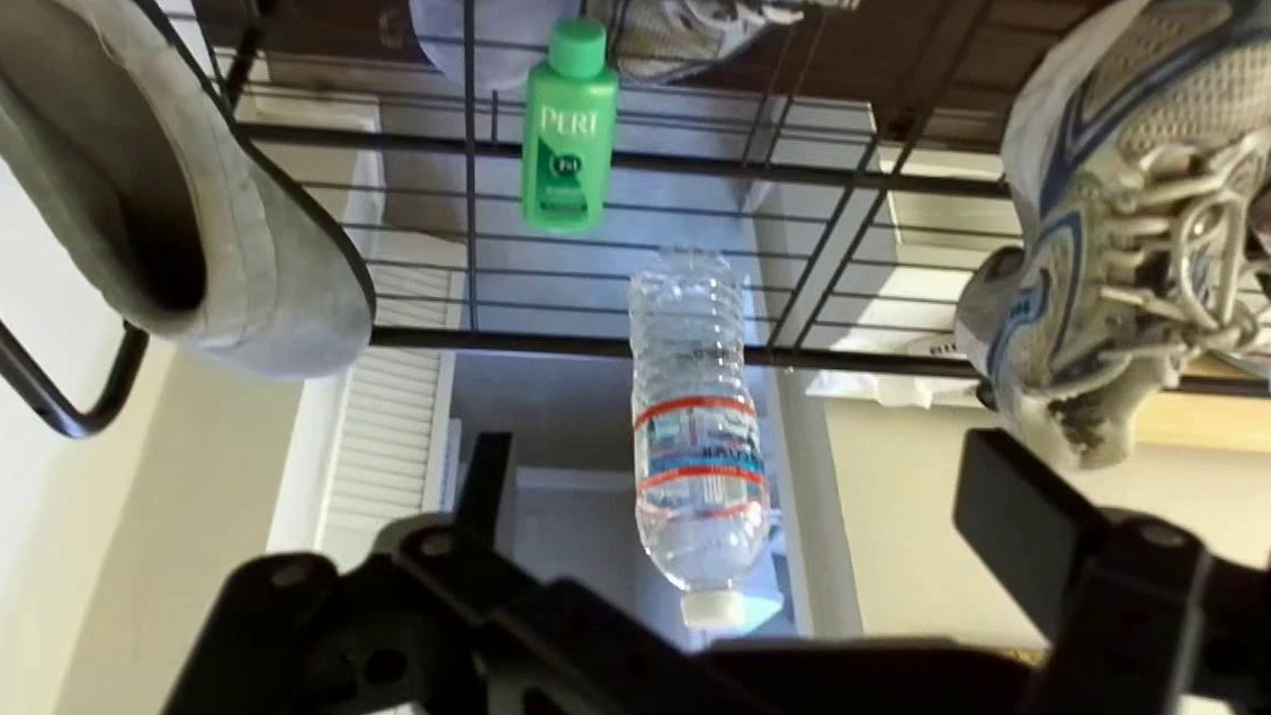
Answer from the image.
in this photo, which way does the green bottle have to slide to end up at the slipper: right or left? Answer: left
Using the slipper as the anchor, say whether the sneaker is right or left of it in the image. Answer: right
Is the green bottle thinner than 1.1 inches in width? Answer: no
